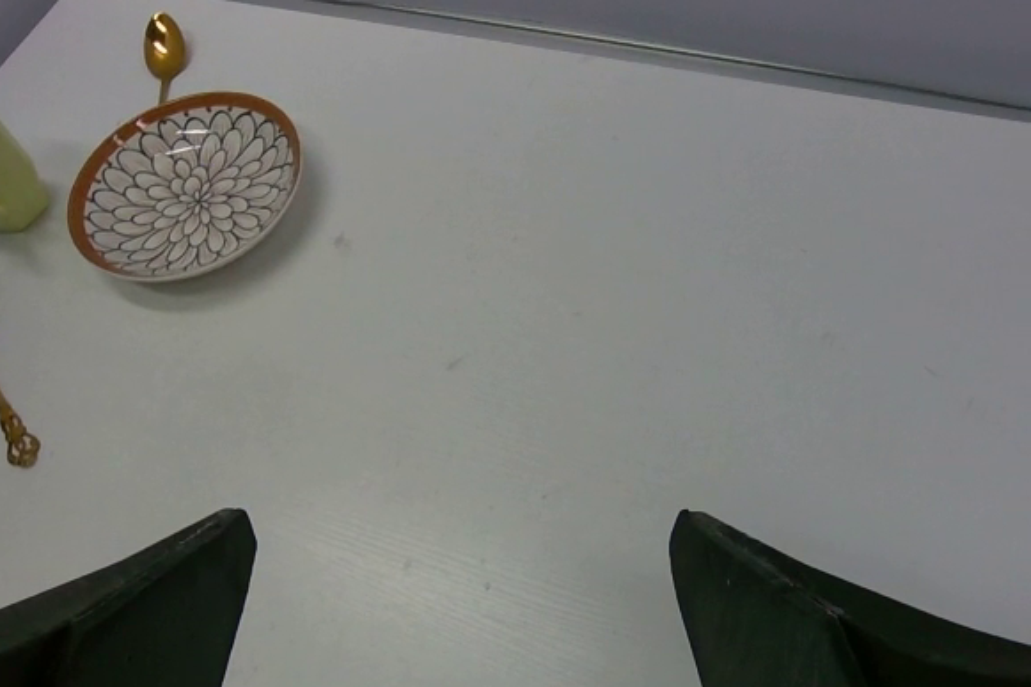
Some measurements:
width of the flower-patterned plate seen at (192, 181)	20 centimetres.
